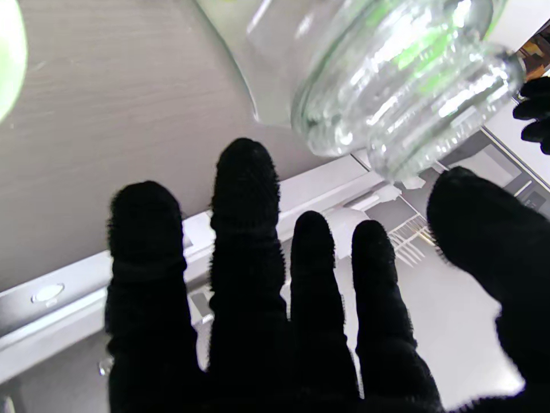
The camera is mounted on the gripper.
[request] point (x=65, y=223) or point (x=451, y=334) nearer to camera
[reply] Point (x=65, y=223)
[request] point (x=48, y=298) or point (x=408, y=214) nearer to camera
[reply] Point (x=48, y=298)
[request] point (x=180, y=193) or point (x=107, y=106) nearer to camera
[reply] Point (x=107, y=106)
